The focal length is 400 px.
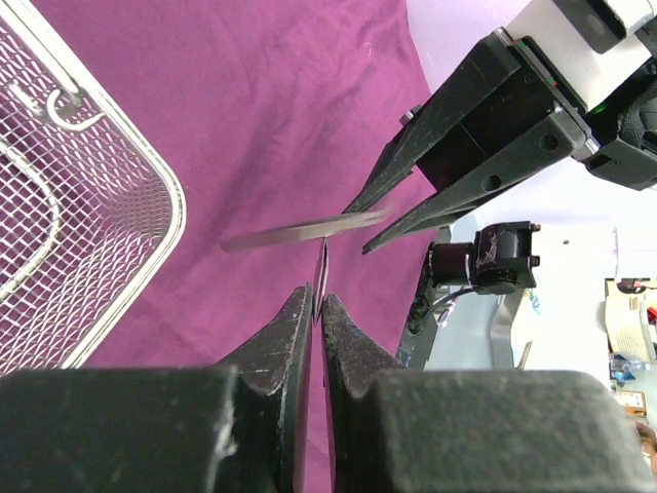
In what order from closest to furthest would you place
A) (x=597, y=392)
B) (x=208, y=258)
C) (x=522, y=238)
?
(x=597, y=392) < (x=208, y=258) < (x=522, y=238)

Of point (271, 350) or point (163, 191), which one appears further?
point (163, 191)

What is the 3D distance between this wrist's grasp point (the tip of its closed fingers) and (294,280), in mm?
199

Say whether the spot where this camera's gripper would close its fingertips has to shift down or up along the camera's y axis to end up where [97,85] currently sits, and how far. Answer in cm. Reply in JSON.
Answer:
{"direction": "up", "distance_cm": 8.3}

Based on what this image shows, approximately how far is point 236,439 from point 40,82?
174mm

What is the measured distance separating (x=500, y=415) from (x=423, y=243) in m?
0.557

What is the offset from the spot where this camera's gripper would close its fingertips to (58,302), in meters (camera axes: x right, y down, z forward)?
(-0.121, 0.006, 0.037)

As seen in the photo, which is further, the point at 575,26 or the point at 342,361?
the point at 575,26

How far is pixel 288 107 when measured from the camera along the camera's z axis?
1.158ft

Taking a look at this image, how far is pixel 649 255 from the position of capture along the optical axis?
16.92 inches

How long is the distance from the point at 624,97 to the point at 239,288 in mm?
262

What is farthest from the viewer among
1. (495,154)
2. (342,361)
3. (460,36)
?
(460,36)

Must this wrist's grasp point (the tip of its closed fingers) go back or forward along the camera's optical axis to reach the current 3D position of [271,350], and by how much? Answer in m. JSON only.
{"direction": "back", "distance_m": 0.061}

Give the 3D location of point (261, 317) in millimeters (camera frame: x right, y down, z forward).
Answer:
(-46, 53, 312)

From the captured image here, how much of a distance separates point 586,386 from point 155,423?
0.036m

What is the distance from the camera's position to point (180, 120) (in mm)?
264

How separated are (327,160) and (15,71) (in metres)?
0.273

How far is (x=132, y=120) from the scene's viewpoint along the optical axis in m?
0.238

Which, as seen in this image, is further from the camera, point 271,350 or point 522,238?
point 522,238

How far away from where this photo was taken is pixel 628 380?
232.3 cm

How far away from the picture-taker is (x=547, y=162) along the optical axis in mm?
197

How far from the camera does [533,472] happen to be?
2.9 centimetres

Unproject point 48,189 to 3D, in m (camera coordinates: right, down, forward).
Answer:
(-0.135, -0.030, 0.198)

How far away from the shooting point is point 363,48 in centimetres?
46.8

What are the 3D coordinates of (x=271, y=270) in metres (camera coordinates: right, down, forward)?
(-0.040, 0.017, 0.325)

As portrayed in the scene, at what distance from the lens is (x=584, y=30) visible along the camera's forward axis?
180 millimetres

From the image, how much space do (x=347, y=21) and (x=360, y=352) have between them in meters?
0.453
